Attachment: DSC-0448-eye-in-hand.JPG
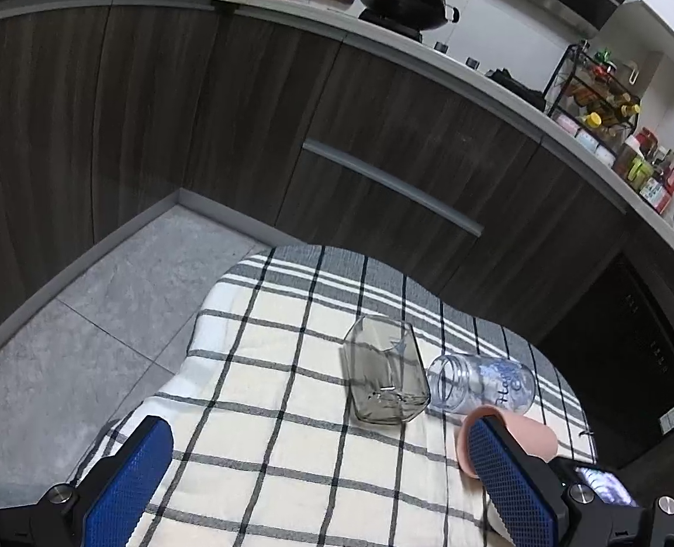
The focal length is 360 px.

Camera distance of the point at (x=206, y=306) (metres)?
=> 0.351
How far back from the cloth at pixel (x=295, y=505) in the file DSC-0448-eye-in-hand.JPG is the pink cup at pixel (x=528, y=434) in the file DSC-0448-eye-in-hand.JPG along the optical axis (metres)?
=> 0.058
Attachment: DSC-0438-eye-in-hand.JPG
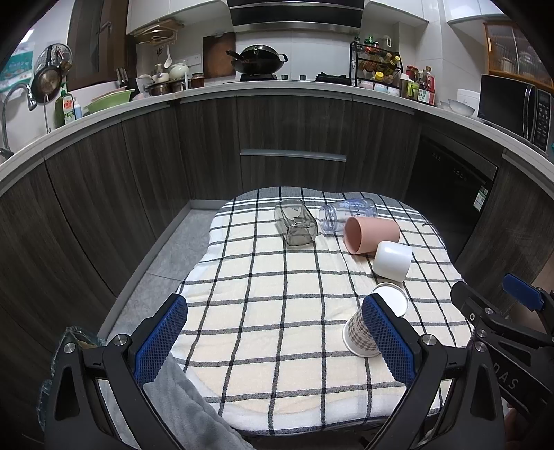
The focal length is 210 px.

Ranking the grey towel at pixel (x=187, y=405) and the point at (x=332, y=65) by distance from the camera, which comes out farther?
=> point at (x=332, y=65)
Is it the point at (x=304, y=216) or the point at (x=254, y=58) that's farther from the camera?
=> point at (x=254, y=58)
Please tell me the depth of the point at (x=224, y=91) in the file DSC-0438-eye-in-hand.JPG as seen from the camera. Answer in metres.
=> 0.903
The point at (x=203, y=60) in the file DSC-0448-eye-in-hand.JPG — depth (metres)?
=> 0.897
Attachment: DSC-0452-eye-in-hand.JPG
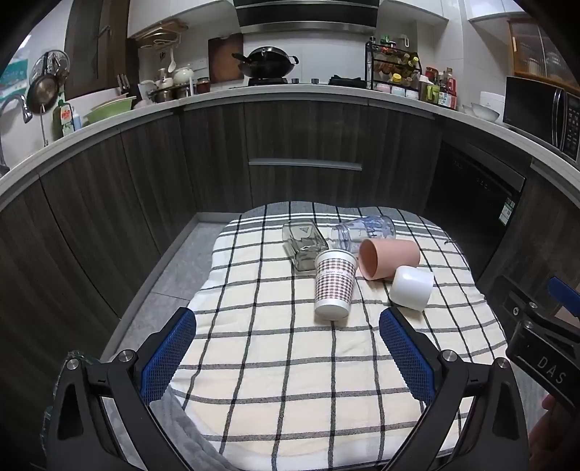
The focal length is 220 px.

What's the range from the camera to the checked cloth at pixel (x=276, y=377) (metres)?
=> 0.251
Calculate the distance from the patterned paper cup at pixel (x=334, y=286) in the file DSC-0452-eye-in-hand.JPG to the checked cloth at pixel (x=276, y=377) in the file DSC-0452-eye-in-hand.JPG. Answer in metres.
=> 0.148
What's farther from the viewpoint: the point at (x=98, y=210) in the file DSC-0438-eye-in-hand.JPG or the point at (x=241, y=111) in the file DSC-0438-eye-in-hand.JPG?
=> point at (x=241, y=111) in the file DSC-0438-eye-in-hand.JPG
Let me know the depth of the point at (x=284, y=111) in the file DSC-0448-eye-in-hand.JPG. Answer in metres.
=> 0.978
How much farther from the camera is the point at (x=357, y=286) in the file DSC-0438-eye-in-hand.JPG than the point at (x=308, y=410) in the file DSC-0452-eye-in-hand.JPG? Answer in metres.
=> 0.128
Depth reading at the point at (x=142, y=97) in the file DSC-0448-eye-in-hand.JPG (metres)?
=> 0.748
